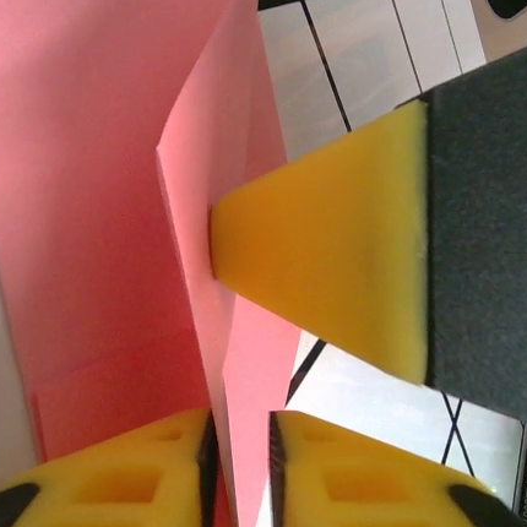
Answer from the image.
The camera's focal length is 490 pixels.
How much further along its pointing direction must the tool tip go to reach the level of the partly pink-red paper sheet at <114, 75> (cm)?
4.2
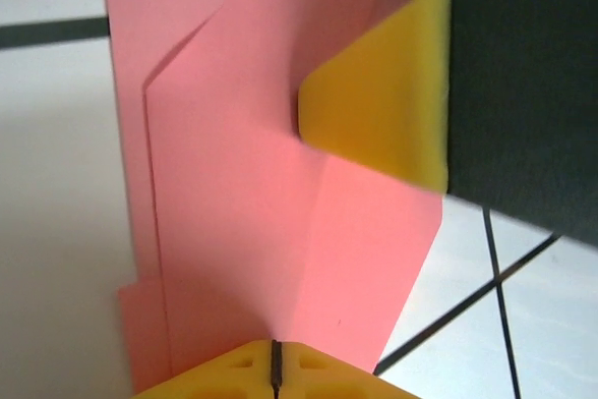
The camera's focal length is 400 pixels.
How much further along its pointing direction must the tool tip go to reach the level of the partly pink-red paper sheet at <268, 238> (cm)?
1.5
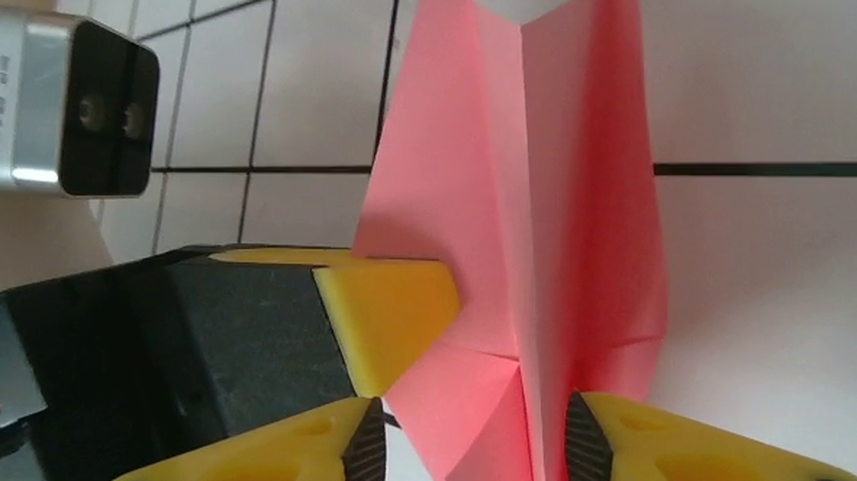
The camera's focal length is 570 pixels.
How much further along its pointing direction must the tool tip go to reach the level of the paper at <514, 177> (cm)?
7.5
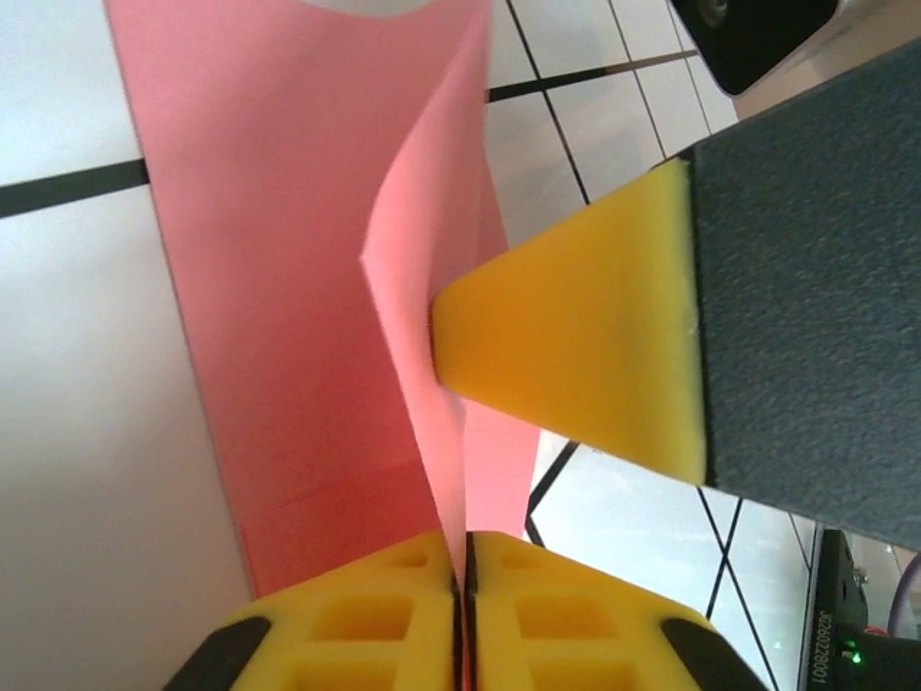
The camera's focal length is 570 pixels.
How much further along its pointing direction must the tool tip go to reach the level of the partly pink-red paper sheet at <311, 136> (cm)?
5.3
